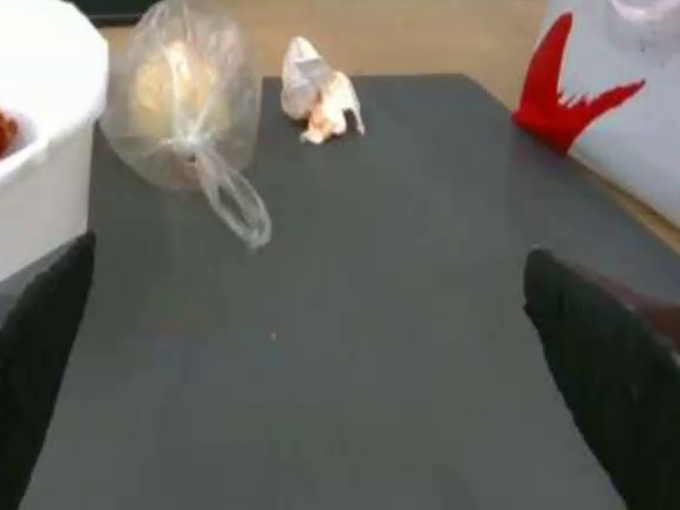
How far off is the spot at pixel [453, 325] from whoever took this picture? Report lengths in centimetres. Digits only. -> 31.5
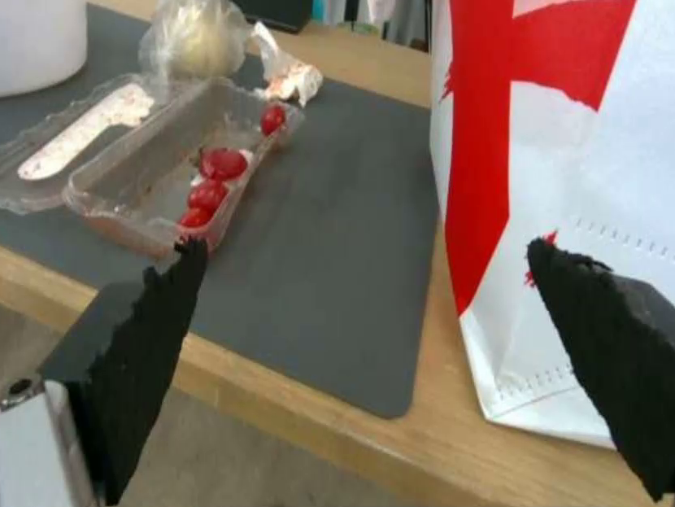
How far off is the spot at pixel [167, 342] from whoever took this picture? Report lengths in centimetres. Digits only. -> 10.2
